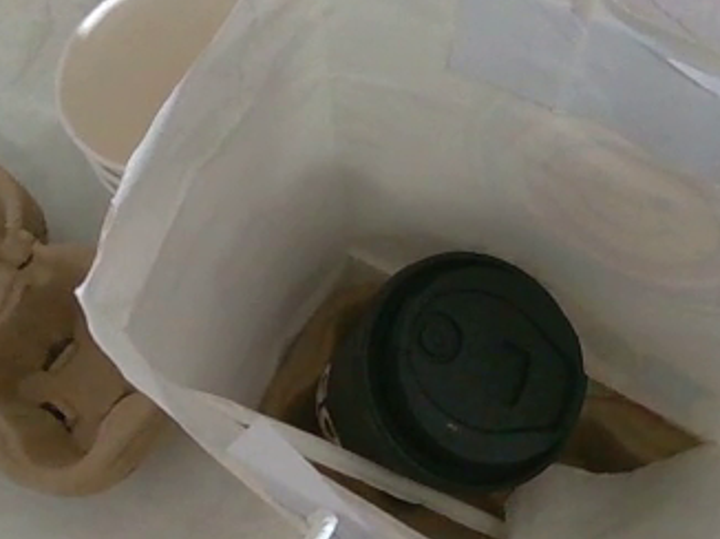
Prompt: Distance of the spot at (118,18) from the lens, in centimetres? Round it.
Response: Depth: 33 centimetres.

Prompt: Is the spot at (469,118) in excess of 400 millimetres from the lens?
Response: No.

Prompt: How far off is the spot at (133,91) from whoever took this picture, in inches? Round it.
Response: Approximately 14 inches.

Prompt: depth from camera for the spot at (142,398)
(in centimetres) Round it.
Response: Approximately 38 centimetres.

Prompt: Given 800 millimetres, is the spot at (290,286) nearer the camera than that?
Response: Yes.

